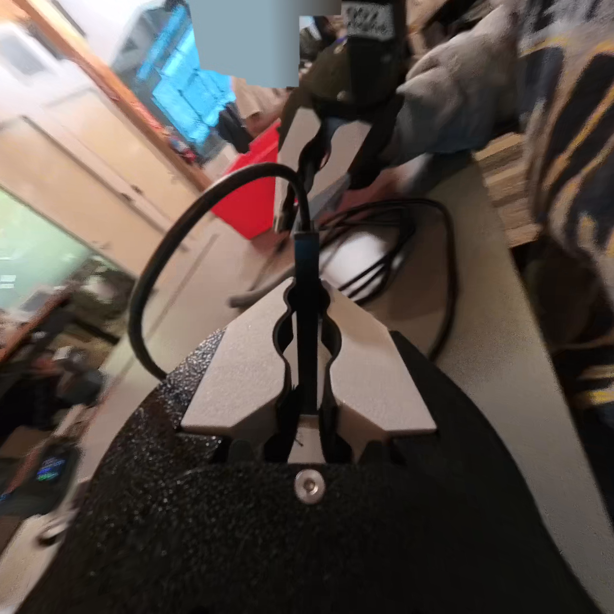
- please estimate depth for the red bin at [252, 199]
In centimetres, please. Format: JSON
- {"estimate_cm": 42.4}
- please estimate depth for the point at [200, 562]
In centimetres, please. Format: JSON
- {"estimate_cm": 4.1}
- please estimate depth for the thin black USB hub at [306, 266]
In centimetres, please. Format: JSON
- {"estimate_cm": 11.8}
